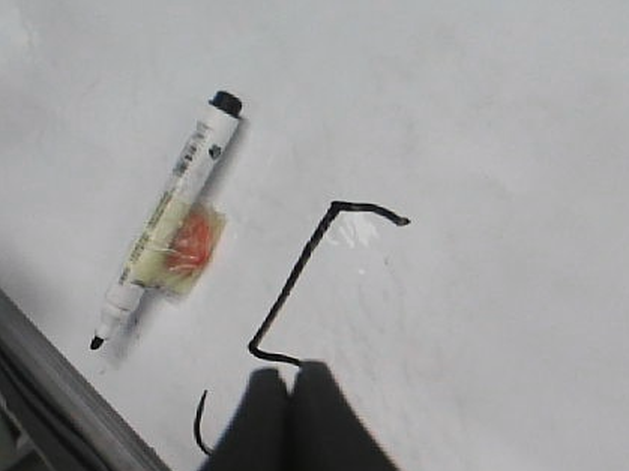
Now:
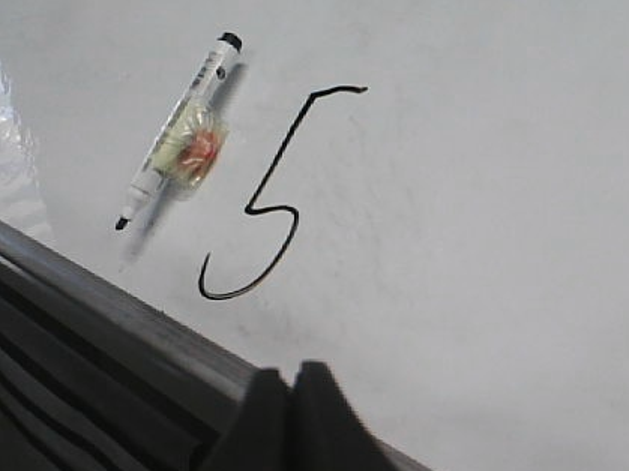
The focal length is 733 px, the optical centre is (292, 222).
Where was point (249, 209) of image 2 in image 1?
[254, 347]
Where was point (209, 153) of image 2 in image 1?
[202, 256]
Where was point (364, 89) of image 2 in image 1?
[405, 221]
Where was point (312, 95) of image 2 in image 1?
[335, 204]
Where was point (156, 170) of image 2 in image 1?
[136, 282]
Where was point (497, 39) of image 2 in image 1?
[600, 211]
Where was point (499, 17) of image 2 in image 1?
[605, 174]
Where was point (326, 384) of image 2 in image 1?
on the gripper
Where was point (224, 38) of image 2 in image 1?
[217, 101]
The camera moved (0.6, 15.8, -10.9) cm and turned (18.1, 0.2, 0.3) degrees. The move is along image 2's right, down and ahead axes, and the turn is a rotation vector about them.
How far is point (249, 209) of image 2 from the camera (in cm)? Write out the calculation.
In image 1: (254, 347)
Lens distortion: small
Corrected for the turn = (254, 347) rotated by (-18.1, -0.2, -0.3) degrees = (248, 608)
Parallax in y = 608 - 209 = 399 px
Pixels from centre = 608 - 222 = 386 px
Depth = (focal length × move down - pixels from centre × move ahead) / parallax = (733 × 15.8 - 386 × (-10.9)) / 399 = (11581.4 - (-4207.4)) / 399 = 15788.8 / 399 = 39.6 cm
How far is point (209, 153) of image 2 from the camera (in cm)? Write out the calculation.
In image 1: (202, 256)
Lens distortion: small
Corrected for the turn = (202, 256) rotated by (-18.1, -0.2, -0.3) degrees = (194, 500)
Parallax in y = 500 - 153 = 347 px
Pixels from centre = 500 - 222 = 278 px
Depth = (focal length × move down - pixels from centre × move ahead) / parallax = (733 × 15.8 - 278 × (-10.9)) / 347 = (11581.4 - (-3030.2)) / 347 = 14611.6 / 347 = 42.1 cm
